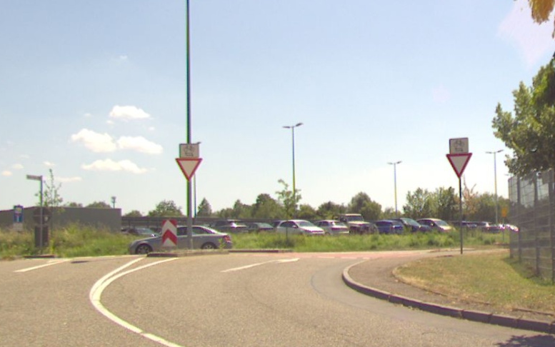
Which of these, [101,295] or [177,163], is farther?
[177,163]

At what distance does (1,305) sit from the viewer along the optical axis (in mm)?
11811

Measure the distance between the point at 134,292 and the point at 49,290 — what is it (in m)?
1.63

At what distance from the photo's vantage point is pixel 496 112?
29.7 metres

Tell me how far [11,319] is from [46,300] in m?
1.98

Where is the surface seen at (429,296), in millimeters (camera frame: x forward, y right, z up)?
(10762, 2357, -1860)

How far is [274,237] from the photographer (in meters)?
45.6

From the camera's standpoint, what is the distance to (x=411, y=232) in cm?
5004

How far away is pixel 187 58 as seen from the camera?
77.0ft

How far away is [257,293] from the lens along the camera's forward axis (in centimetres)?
1274

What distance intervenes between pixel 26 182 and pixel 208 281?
1336cm

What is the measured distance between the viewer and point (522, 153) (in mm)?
28295

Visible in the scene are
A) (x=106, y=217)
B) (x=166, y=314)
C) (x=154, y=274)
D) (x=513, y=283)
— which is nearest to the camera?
(x=166, y=314)

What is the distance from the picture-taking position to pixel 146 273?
17002 millimetres

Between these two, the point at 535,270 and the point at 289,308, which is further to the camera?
the point at 535,270

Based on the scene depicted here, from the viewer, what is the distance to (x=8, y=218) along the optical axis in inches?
2069

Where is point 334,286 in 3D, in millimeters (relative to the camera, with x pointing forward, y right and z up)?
(13928, 1138, -2158)

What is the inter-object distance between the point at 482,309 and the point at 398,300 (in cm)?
174

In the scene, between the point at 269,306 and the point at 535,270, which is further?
the point at 535,270

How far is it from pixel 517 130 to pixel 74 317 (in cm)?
2320

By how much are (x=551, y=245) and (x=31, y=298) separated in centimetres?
909

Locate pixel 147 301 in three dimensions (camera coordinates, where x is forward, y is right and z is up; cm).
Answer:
(1170, -196, -196)

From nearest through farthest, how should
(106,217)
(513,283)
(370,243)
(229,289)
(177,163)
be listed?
(513,283), (229,289), (177,163), (370,243), (106,217)
